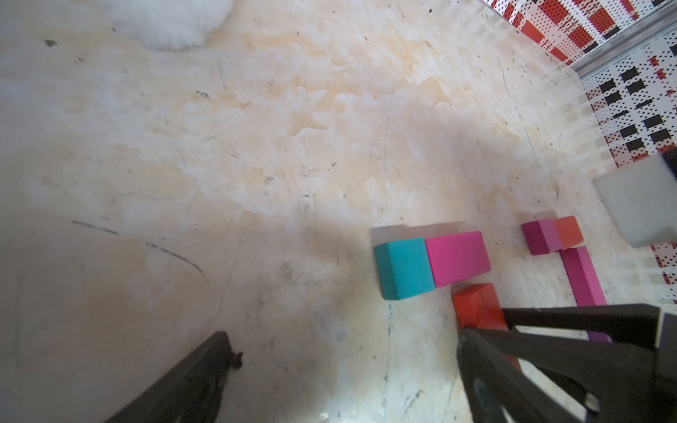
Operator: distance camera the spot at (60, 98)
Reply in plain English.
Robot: Close to 3.8 inches.
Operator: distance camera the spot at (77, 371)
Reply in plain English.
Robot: Close to 3.1 inches.
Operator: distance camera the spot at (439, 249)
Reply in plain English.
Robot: Close to 6.0 inches.
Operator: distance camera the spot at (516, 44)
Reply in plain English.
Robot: Close to 15.1 inches.
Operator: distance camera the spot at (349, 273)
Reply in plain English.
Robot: Close to 5.3 inches.
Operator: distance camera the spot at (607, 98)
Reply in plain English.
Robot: Close to 21.4 inches.
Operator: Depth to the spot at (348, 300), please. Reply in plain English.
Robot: About 5.1 inches.
